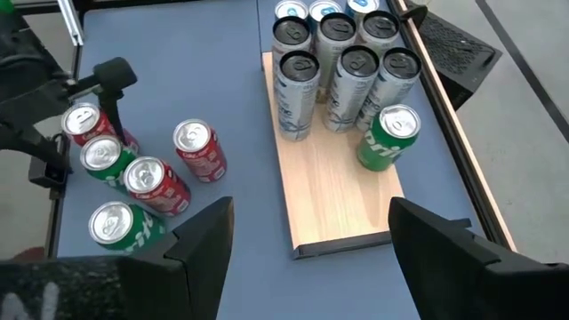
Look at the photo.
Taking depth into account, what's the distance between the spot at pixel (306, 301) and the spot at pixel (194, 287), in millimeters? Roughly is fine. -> Best guess: 420 mm.
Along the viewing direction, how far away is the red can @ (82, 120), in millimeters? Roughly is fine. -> Estimated at 423 mm.
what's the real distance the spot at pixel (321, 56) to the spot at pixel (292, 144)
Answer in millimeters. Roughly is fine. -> Approximately 154 mm.
